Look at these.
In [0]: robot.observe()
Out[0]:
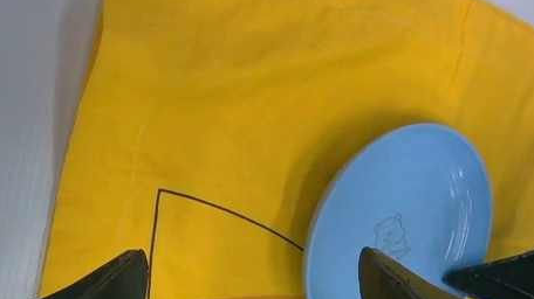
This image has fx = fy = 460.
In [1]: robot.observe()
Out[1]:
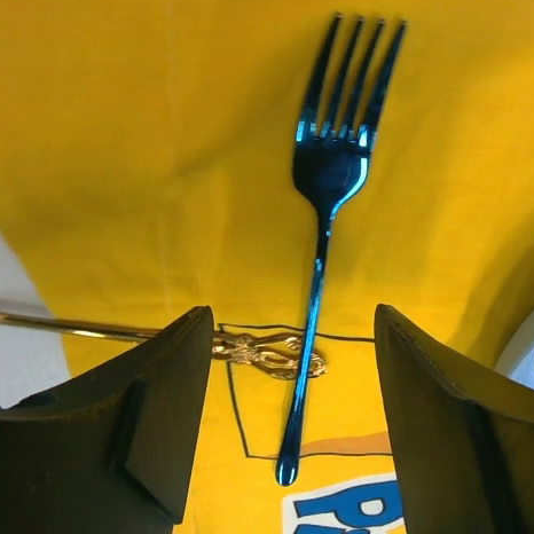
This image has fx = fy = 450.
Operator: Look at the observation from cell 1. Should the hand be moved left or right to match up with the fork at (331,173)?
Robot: Right
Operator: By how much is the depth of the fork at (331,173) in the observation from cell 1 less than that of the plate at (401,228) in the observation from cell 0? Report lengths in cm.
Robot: 24.8 cm
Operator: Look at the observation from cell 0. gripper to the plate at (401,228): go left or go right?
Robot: Right
